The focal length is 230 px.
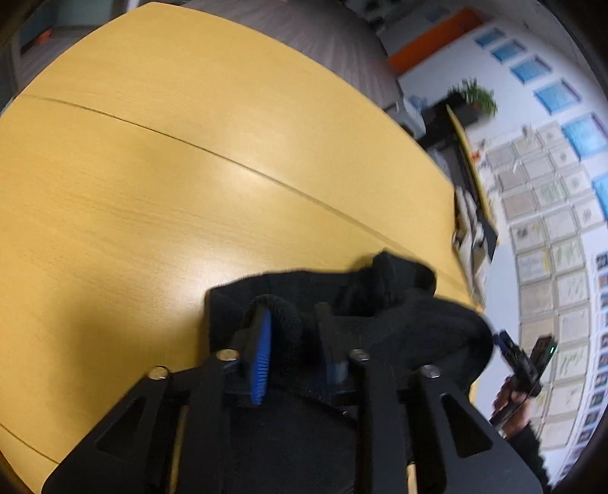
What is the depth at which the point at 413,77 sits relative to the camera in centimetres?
281.4

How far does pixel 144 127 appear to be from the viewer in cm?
21.6

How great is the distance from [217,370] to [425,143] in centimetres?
270.4

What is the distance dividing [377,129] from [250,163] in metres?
0.376

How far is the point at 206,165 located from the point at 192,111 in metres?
0.092

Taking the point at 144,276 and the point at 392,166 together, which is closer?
the point at 144,276

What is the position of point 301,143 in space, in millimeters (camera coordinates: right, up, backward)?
(13, 164, -337)

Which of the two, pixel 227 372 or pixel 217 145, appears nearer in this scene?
pixel 227 372

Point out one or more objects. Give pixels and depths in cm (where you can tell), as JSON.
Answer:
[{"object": "yellow wooden table", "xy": [190, 171], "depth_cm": 23.8}, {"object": "garment", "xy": [380, 323]}]

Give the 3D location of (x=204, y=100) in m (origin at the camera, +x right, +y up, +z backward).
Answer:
(-0.126, 0.212, -0.266)

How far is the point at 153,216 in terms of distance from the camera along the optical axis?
207 millimetres

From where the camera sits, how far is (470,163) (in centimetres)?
142.4

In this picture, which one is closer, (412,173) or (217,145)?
(217,145)

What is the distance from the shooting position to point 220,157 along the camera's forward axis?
0.863 ft

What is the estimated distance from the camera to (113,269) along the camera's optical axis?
6.90 inches

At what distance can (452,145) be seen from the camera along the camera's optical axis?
5.612ft

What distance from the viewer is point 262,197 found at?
11.04 inches

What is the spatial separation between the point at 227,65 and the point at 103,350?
446 millimetres
